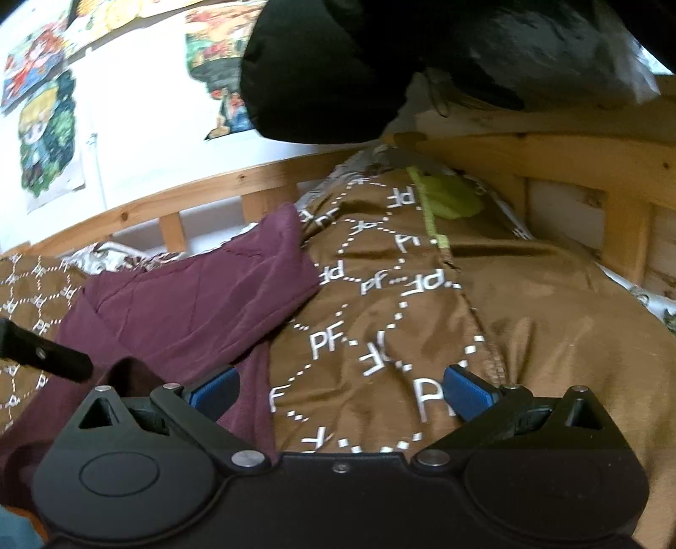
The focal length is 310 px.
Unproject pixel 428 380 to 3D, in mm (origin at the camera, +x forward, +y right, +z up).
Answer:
(155, 44, -46)

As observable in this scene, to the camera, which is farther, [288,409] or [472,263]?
[472,263]

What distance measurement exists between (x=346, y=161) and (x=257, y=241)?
0.22 metres

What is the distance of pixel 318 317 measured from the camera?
297 mm

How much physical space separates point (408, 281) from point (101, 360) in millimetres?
388

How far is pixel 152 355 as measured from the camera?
1.026 feet

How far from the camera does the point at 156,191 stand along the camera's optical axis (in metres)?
0.62

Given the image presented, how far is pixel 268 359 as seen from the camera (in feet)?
0.90

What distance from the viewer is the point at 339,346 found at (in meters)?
0.25

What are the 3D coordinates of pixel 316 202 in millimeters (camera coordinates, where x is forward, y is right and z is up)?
(417, -35, 120)

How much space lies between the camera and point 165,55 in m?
0.50

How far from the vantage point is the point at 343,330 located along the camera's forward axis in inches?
10.49

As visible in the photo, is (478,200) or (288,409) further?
(478,200)

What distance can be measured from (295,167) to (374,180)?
26.3 centimetres

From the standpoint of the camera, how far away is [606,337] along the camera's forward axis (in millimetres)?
124

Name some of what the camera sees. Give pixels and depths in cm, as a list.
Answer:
- garment (190, 304): 37.8 cm
- bedspread (549, 321): 14.3 cm

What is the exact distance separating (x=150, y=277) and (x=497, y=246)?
0.49 m

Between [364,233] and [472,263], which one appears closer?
[472,263]
